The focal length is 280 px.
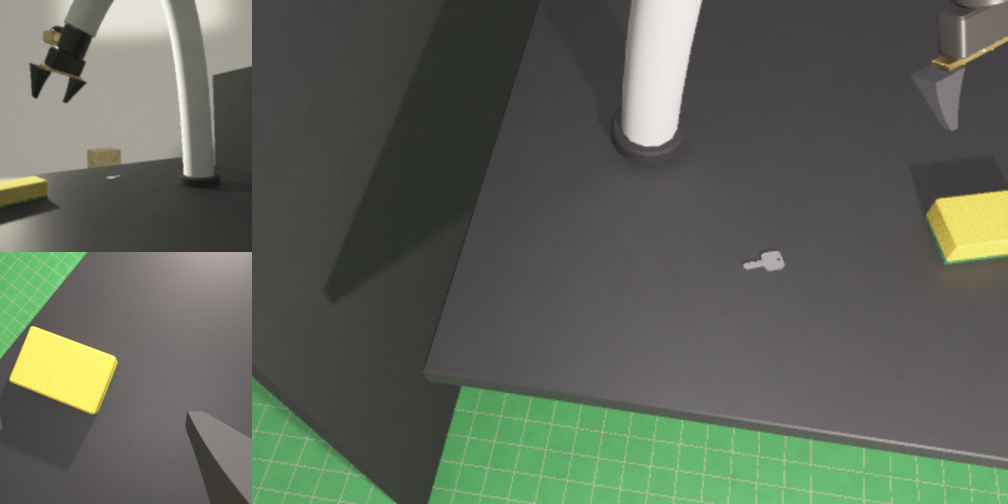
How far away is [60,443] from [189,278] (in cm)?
24.3

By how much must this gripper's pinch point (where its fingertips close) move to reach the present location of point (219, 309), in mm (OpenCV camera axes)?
(122, -97, 204)

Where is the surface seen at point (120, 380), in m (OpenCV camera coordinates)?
(-0.006, 0.003, 0.322)

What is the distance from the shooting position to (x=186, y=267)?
331 millimetres

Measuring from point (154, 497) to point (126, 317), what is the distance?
0.21 m

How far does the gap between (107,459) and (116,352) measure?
0.405ft

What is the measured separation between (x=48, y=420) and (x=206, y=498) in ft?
0.64

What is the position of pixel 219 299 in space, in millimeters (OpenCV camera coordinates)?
(108, -91, 326)

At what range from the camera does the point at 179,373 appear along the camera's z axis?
1.048 feet

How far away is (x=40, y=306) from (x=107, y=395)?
40.31 inches

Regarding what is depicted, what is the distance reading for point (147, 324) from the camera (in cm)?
32.7

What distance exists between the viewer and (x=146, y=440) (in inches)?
12.36

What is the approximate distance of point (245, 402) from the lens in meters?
0.31

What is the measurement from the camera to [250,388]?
12.39 inches

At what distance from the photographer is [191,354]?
1.054 ft

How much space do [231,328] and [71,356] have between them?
0.18 m

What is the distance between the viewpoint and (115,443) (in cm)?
31.5

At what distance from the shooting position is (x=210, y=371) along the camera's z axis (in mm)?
318

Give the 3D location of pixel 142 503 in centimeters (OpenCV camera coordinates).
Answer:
(1.8, 13.9, 30.8)
